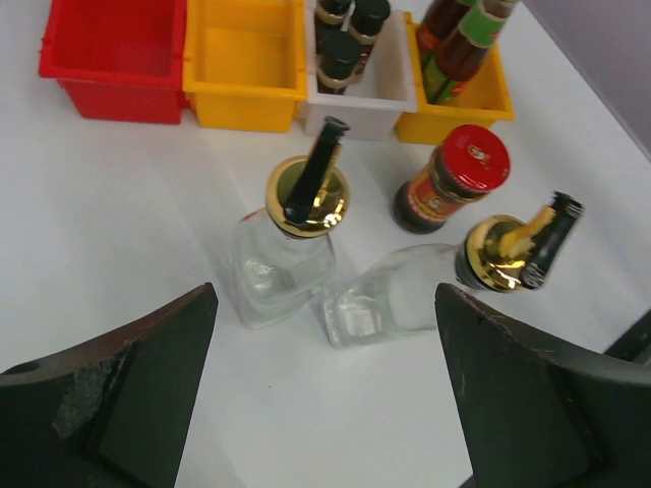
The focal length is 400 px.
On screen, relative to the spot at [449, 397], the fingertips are higher.
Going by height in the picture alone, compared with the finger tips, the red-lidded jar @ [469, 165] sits higher.
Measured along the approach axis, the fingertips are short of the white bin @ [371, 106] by 0.294 m.
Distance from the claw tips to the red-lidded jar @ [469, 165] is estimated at 0.248 m.
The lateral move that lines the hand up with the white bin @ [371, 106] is 0.048 m right.
